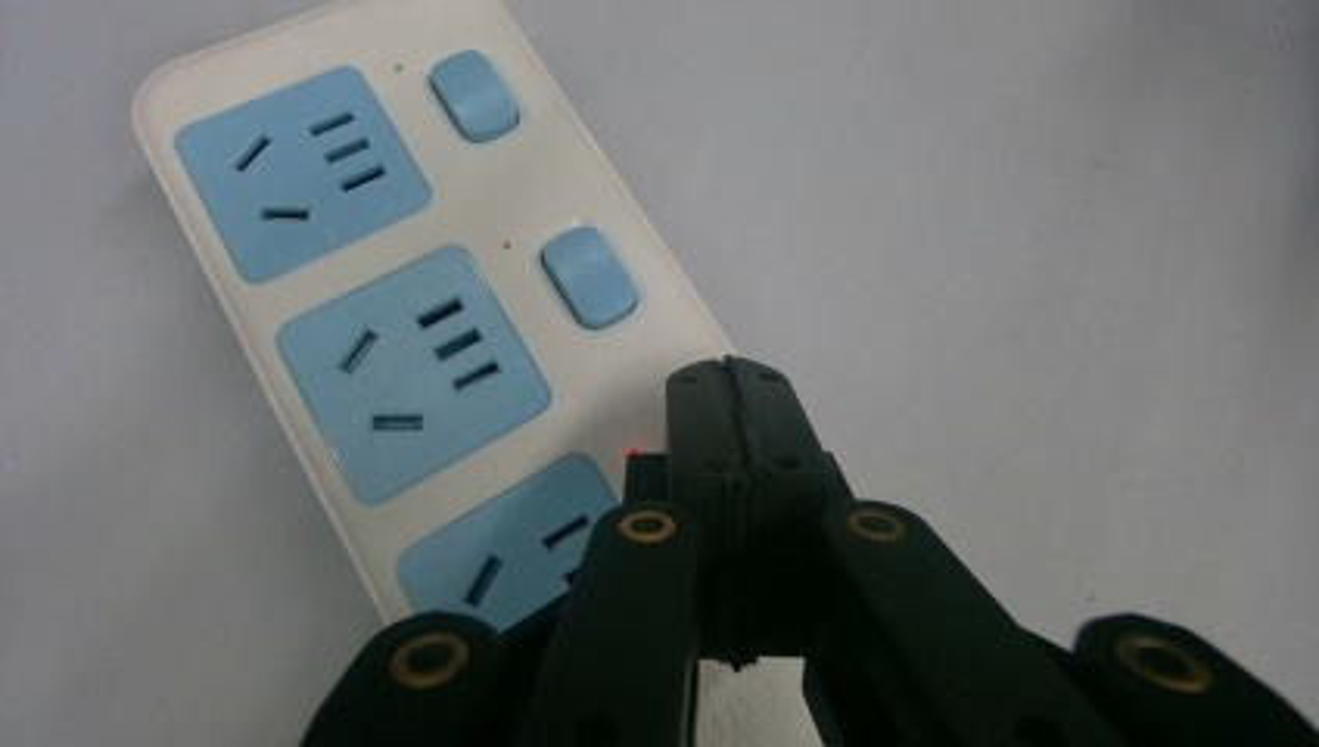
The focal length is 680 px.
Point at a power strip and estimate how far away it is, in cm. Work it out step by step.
Location: (387, 312)
Edge pixels: (261, 387), (627, 194)
Size in the image = √((627 − 261)² + (387 − 194)²) = 414 px
Physical size ≈ 7.1 cm
Distance from the camera = focal length × physical size / size in the image = 680 × 7.1 / 414 = 11.7 cm
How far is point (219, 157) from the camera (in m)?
0.118
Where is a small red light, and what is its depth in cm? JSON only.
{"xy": [633, 452], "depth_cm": 10.0}
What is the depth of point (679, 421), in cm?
8.6
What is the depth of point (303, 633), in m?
0.124
